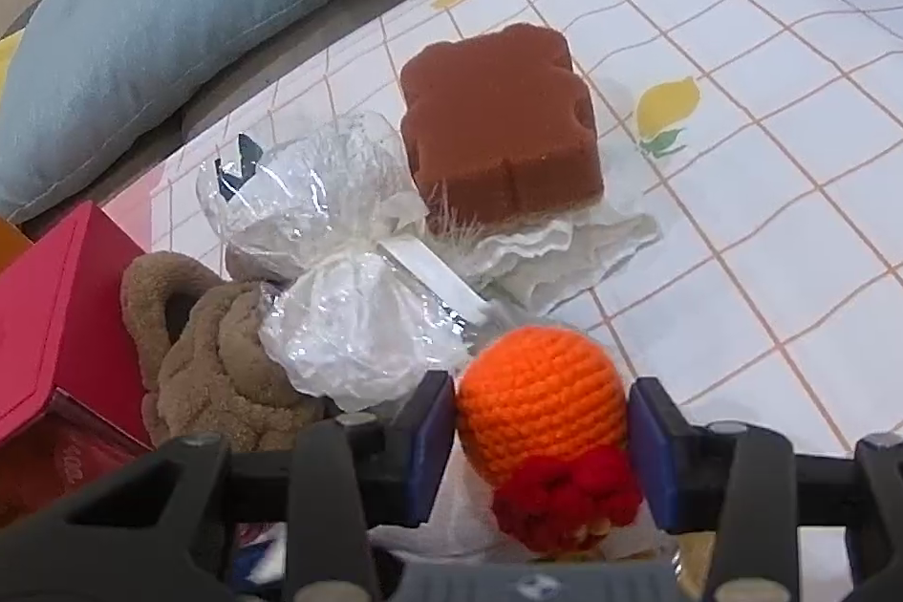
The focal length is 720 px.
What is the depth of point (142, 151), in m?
0.61
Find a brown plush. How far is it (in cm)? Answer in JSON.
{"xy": [207, 371], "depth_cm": 23.0}
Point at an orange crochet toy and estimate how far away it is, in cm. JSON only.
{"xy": [542, 400], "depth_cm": 13.4}
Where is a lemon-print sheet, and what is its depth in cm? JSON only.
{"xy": [897, 237], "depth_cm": 24.1}
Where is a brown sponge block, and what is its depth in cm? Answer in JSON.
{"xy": [499, 129], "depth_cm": 26.2}
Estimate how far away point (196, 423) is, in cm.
21.9
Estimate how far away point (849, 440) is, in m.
0.20
